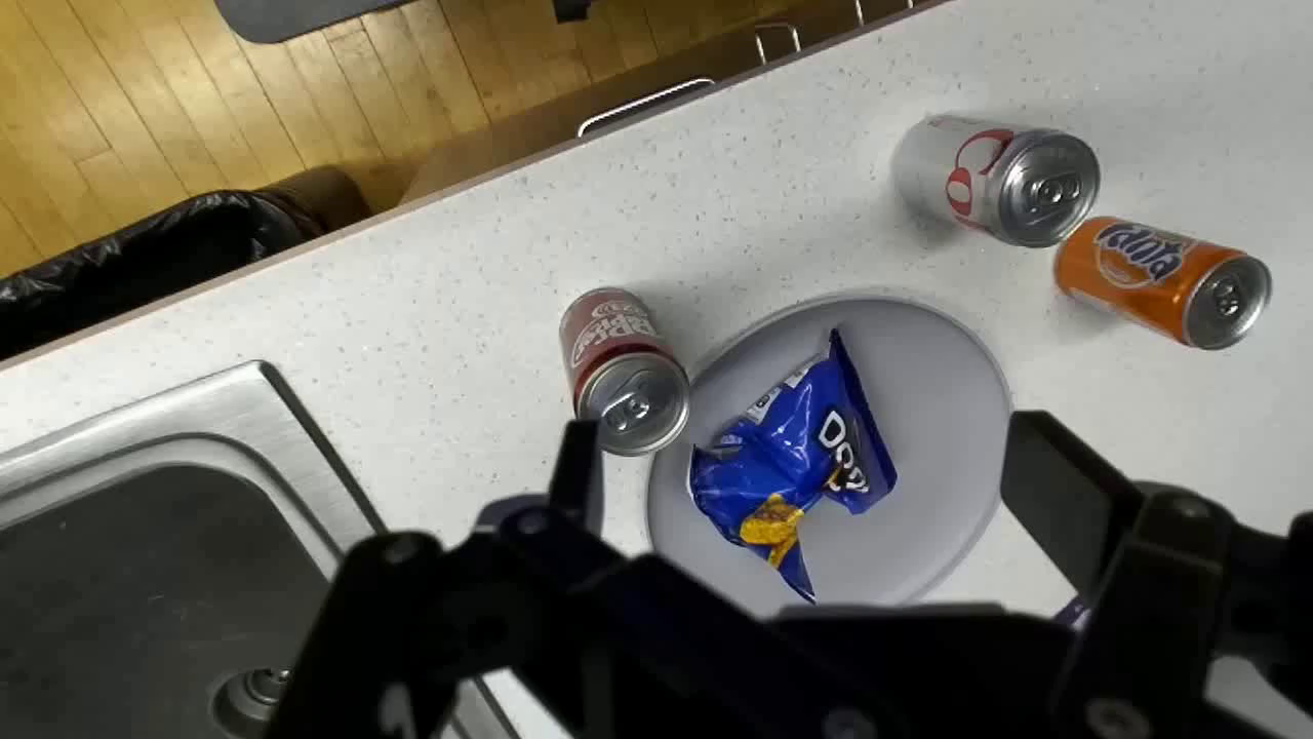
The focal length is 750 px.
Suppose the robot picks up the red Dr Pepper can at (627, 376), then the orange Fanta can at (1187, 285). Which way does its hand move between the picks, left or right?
Right
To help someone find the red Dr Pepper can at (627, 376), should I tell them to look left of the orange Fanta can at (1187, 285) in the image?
Yes
